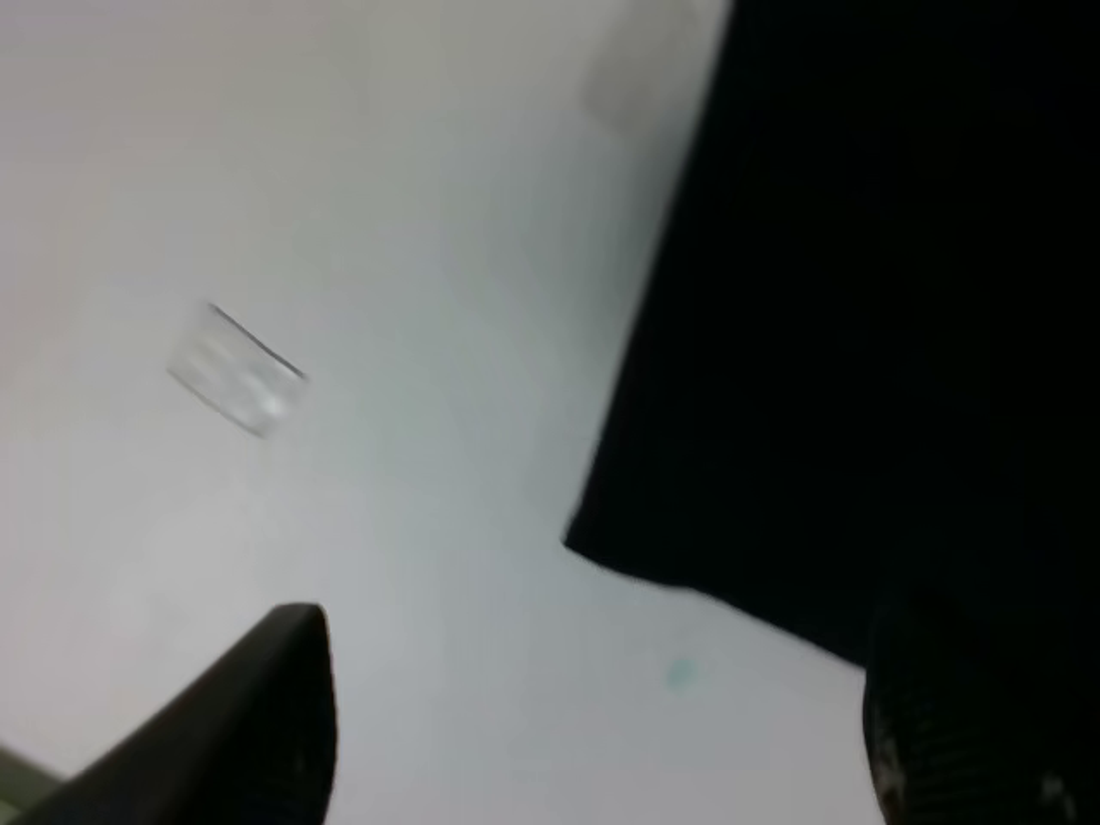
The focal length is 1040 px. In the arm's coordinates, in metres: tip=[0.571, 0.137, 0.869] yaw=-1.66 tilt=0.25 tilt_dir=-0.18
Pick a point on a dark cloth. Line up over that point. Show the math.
Dark cloth: pixel (853, 408)
Spot straight below the gripper: (558, 450)
Offset right in the image ~ 0.070 m
Offset up in the image ~ 0.012 m
Image right, in the arm's axes = (cos(yaw), sin(yaw)) = (cos(-1.66), sin(-1.66)) = (-0.089, -0.996)
Image up, in the arm's axes = (-sin(yaw), cos(yaw)) = (0.996, -0.089)
Move = offset right * image right + offset up * image up = 0.070 * (-0.089, -0.996) + 0.012 * (0.996, -0.089) = (0.006, -0.071) m
New position = tip + move = (0.571, 0.137) + (0.006, -0.071) = (0.577, 0.066) m
Distance to move = sqrt(0.006**2 + (-0.071)**2) = 0.071 m
Already lined up (within 0.02 m)? 0.071 >= 0.02, so no
